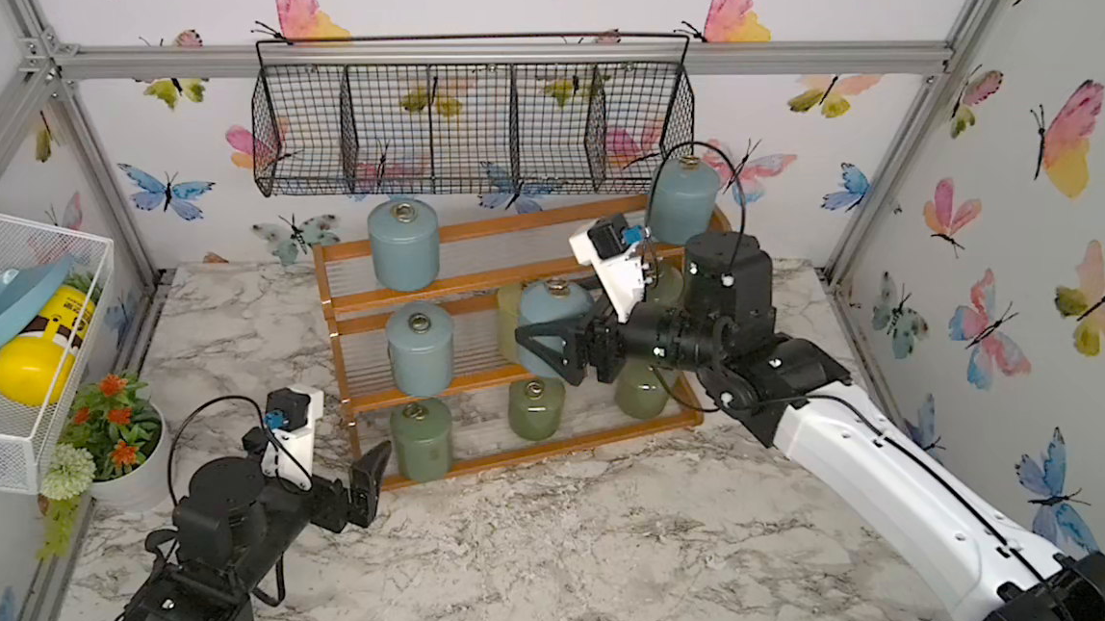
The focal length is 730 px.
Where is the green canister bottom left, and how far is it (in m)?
(422, 426), 0.921 m
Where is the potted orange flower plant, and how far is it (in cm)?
(112, 451), 86.4 cm
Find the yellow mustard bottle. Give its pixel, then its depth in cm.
(34, 367), 71.0 cm
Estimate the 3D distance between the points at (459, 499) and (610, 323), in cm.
41.9
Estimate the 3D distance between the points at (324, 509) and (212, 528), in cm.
15.4
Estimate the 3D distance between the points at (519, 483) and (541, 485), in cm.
3.0
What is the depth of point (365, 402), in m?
0.875
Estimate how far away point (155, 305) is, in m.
1.222
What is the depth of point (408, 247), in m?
0.772
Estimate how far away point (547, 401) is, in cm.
96.7
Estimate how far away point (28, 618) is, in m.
0.922
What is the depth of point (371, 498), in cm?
68.6
